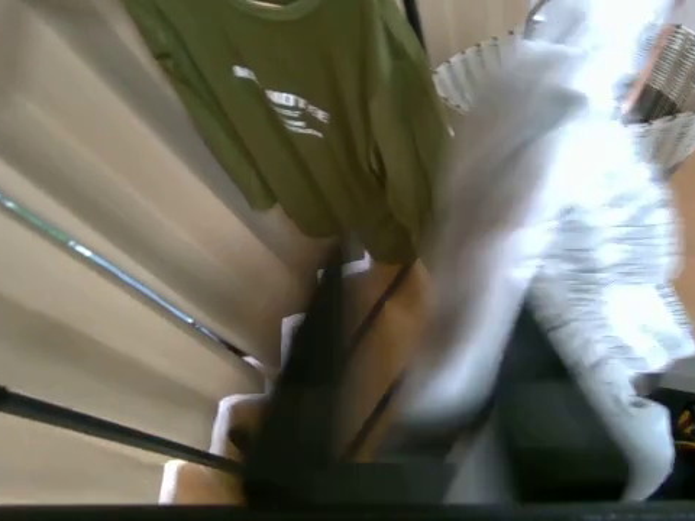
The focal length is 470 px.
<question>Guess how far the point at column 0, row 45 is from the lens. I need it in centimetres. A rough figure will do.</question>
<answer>56 centimetres or so.</answer>
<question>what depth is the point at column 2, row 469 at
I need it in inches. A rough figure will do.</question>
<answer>Around 32 inches.</answer>
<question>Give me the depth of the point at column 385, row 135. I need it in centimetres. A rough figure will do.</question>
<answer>Estimated at 48 centimetres.</answer>
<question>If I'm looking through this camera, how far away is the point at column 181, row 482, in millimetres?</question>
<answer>About 1210 millimetres.</answer>
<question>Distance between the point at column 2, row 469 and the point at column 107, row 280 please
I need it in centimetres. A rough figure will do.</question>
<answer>Roughly 38 centimetres in a straight line.</answer>
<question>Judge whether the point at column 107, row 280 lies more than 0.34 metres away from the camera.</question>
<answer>yes</answer>
